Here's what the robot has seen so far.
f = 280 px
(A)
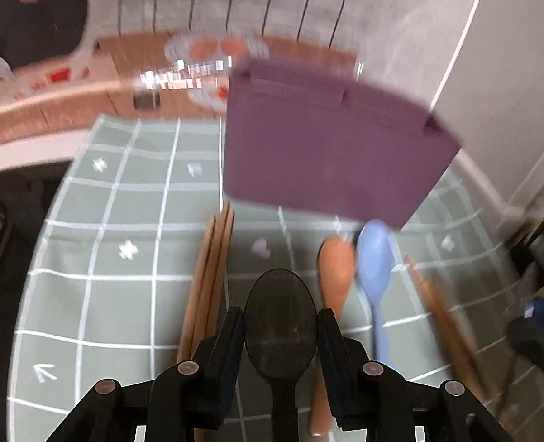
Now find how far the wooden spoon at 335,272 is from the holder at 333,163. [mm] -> 80
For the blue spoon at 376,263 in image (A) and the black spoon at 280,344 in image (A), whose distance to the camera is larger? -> blue spoon
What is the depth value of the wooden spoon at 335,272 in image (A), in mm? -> 196
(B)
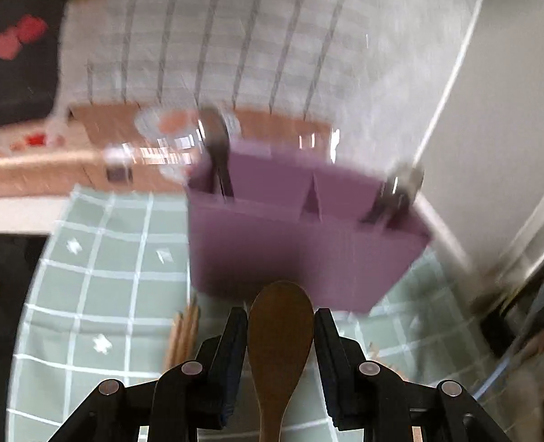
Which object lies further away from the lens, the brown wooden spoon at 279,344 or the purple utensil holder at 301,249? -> purple utensil holder
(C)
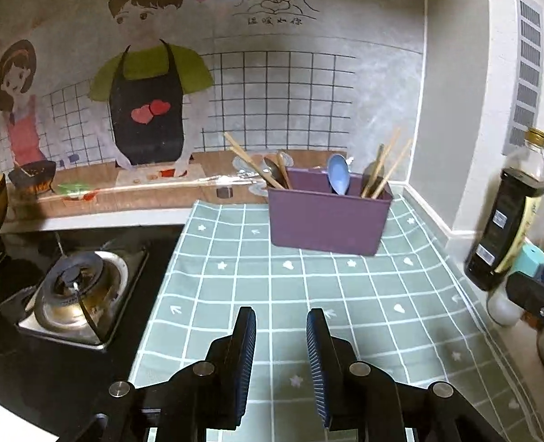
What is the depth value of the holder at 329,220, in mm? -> 414
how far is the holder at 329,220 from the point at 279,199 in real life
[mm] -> 79
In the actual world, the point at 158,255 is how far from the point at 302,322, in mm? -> 261
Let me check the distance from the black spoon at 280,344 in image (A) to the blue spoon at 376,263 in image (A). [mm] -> 121
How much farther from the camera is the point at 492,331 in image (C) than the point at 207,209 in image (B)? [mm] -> 94
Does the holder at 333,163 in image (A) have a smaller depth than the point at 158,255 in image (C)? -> Yes
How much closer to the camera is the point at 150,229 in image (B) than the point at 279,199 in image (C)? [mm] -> 137
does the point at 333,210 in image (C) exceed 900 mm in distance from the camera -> No
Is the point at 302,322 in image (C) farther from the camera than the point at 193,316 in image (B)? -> Yes
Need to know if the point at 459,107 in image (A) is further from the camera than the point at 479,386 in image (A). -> Yes
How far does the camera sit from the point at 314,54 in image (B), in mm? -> 257
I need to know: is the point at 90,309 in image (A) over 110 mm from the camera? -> Yes
